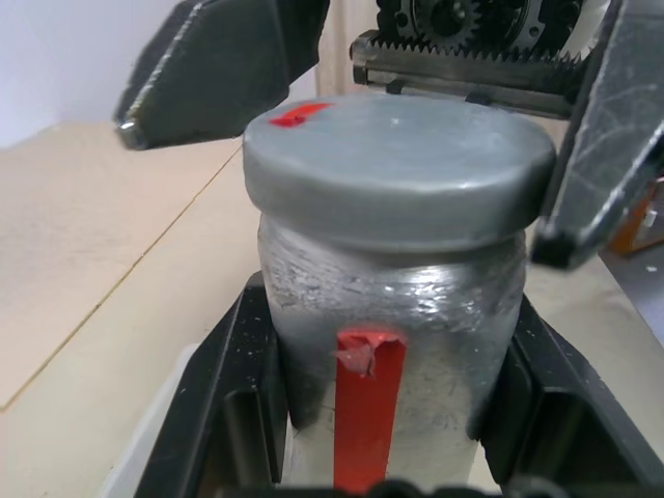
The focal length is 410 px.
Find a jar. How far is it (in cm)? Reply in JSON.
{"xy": [354, 233], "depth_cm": 5.1}
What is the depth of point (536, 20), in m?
0.094
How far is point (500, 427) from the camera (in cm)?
7.0
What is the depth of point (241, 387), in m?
0.059
